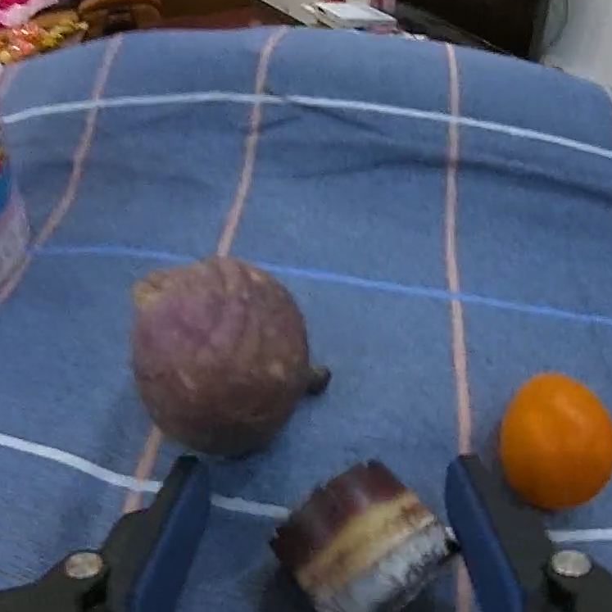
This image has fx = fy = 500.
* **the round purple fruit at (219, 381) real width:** 2 in
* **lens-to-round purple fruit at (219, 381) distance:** 4 in
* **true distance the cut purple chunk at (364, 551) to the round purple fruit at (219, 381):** 2 in
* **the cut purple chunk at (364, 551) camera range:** 4 in
